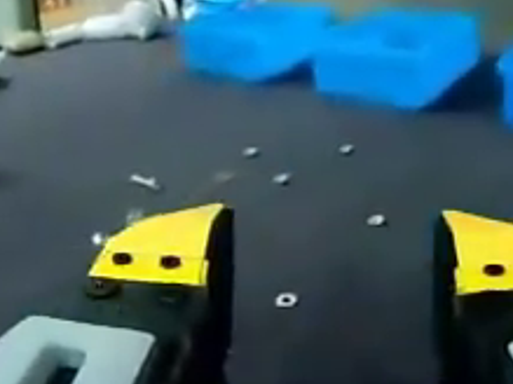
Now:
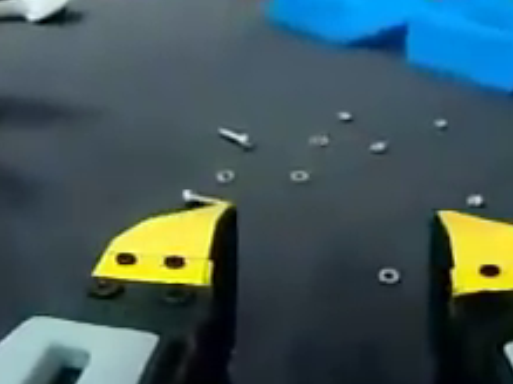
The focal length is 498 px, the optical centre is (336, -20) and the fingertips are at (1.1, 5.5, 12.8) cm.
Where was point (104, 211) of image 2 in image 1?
[31, 268]
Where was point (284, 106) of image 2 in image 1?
[195, 149]
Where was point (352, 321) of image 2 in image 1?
[251, 346]
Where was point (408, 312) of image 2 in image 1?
[306, 333]
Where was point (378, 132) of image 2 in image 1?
[283, 163]
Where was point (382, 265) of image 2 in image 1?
[281, 290]
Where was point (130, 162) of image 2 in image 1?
[53, 219]
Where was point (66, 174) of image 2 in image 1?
out of view
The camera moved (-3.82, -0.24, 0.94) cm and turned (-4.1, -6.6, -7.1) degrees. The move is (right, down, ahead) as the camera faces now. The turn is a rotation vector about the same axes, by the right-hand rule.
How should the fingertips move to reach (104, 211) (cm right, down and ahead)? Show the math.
Same point in image 1: (31, 268)
Lens distortion: too large to triangulate
Estimated depth ≈ 21.1 cm
Right of the camera ≈ -11.7 cm
Down from the camera ≈ 11.7 cm
Offset = (right, down, depth) - fingertips = (-11.7, 11.7, 21.1) - (1.1, 5.5, 12.8) = (-12.8, 6.2, 8.3) cm
Between the fingers? no
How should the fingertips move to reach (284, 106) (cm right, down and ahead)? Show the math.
Same point in image 1: (195, 149)
Lens distortion: too large to triangulate
Estimated depth ≈ 35.2 cm
Right of the camera ≈ -3.8 cm
Down from the camera ≈ 9.2 cm
Offset = (right, down, depth) - fingertips = (-3.8, 9.2, 35.2) - (1.1, 5.5, 12.8) = (-4.9, 3.7, 22.4) cm
Between the fingers? no
